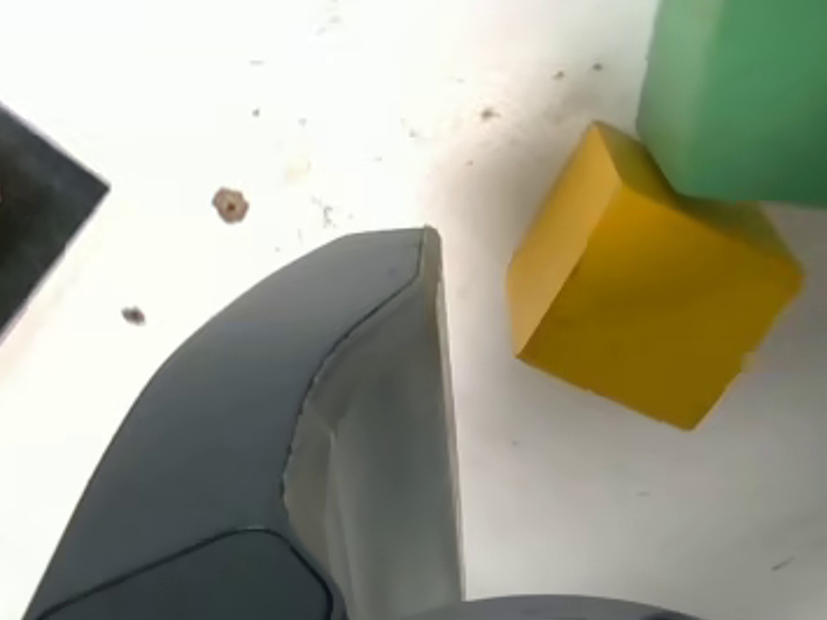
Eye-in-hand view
(1) Panning a tight window horizontally from the green cube at <797, 59> toward the yellow cube at <641, 287>: is that a pan to the left or right?
Solution: left
(2) Which half of the photo should I crop off to remove the yellow cube at <641, 287>, left or right?
Solution: right
(3) To drag the green cube at <797, 59> away from the centre of the photo, which way should it be pulled, left or right?
Solution: right
